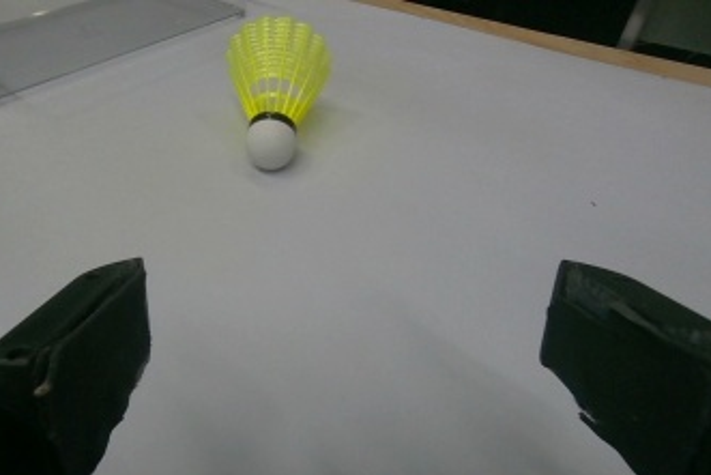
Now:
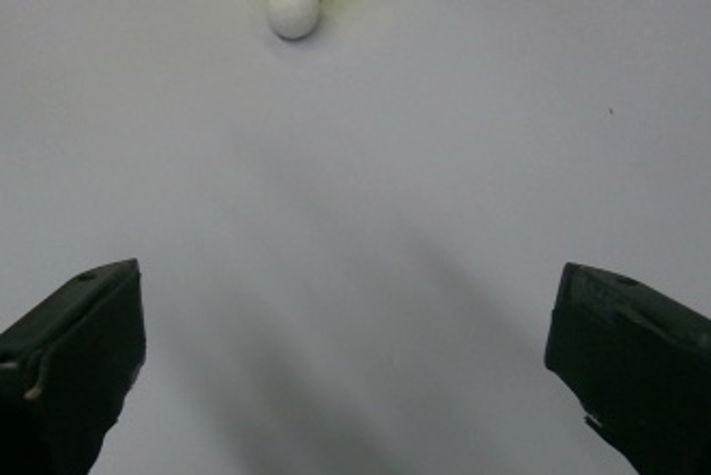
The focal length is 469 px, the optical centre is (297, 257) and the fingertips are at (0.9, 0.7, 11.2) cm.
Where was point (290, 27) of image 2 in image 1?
[269, 158]
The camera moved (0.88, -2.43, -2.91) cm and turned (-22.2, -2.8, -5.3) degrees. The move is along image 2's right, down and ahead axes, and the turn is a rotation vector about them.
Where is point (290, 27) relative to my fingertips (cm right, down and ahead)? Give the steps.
Same point in image 1: (269, 158)
Lens distortion: small
Without the rotation = (269, 158) rotated by (22.2, 2.8, 5.3) degrees = (310, -62)
Shift in y = -62 − 27 = -89 px
Pixels from centre = -62 − 257 = -319 px
Depth = (focal length × move down − pixels from centre × move ahead) / shift = (469 × (-2.43) − (-319) × (-2.91)) / (-89) = (-1139.67 − 928.29) / (-89) = -2067.96 / (-89) = 23.2 cm
Right of the camera = (x − centre x) × depth / focal length = (290 − 297) × 23.2 / 469 = -0.3 cm
Down from the camera = (y − centre y) × depth / focal length = (27 − 257) × 23.2 / 469 = -11.4 cm
From the fingertips = (right, down, depth) − fingertips = (-0.3, -11.4, 23.2) − (0.9, 0.7, 11.2) = (-1.2, -12.1, 12.0) cm
Between the fingers? no
